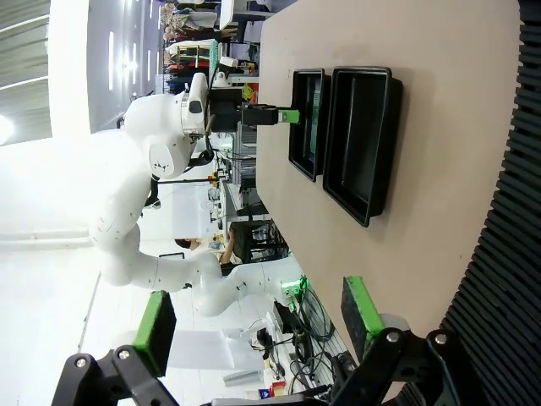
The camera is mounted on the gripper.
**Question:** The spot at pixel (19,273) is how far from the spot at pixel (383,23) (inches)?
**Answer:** about 194.7 inches

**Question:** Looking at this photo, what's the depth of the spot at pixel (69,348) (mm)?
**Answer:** about 2562 millimetres

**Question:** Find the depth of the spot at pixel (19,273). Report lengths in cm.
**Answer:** about 326.5 centimetres

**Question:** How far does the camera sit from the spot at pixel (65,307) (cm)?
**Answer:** about 301.8 centimetres

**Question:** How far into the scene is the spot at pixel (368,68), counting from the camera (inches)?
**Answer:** about 12.7 inches

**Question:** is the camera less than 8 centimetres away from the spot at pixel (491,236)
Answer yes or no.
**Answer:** no

